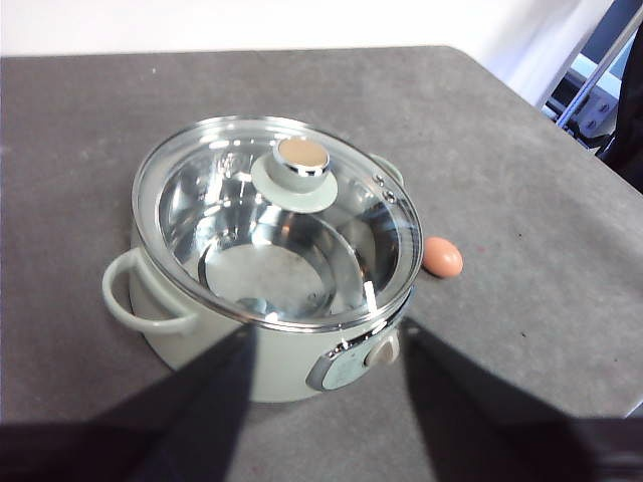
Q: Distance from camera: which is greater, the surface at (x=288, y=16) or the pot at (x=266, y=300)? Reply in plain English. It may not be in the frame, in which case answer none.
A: Checking the surface at (x=288, y=16) against the pot at (x=266, y=300), the farther from the camera turns out to be the surface at (x=288, y=16).
